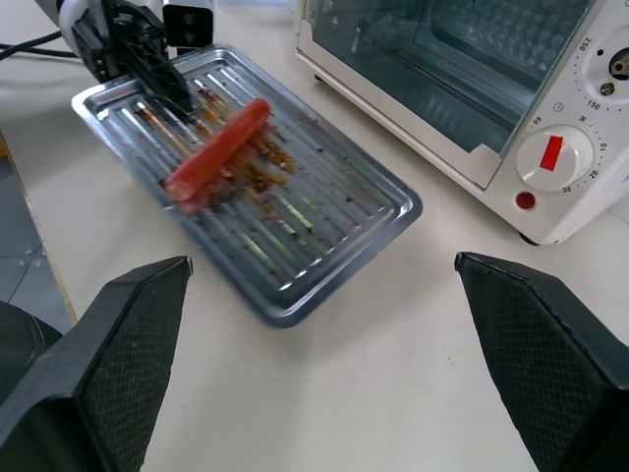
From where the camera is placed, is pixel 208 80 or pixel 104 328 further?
pixel 208 80

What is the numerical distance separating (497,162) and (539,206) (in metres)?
0.042

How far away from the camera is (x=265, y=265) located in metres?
0.226

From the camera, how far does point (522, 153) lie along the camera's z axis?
0.852ft

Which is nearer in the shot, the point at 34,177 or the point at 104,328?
the point at 104,328

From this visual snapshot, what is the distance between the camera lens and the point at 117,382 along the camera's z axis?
0.206 ft

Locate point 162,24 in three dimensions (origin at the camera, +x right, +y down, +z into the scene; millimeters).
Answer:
(-114, -164, 298)

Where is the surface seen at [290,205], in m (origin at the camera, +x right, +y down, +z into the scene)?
(-0.012, -0.020, 0.255)

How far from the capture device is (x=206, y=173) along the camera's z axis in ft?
0.806

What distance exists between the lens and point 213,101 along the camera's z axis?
0.286 meters

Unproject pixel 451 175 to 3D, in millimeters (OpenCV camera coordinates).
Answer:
(116, -49, 315)

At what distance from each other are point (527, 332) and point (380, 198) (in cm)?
19.1

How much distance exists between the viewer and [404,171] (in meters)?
0.365

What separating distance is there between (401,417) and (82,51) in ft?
1.084

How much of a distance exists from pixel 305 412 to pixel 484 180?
0.214 m

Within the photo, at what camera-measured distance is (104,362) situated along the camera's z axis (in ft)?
0.195

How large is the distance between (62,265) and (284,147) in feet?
0.551

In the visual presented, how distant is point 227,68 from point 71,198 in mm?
157

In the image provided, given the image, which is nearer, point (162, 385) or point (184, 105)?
point (162, 385)

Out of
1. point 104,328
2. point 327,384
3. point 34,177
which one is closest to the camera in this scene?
point 104,328

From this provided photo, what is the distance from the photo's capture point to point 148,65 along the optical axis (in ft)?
0.884

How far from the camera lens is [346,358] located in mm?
229

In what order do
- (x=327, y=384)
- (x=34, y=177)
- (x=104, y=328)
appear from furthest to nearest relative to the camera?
(x=34, y=177) → (x=327, y=384) → (x=104, y=328)
